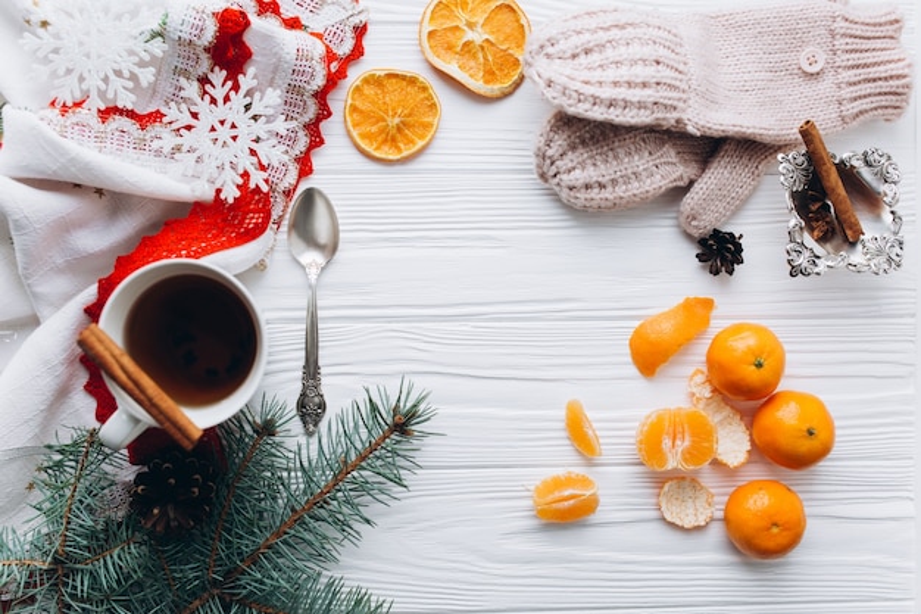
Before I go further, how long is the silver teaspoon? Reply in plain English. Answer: It measures roughly 13.9 cm.
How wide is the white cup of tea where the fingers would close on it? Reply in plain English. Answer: 8.9 cm
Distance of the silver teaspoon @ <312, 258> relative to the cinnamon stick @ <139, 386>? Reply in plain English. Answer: Roughly 14.3 cm.
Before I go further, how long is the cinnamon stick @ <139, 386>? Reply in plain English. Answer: It's 7.8 cm long.
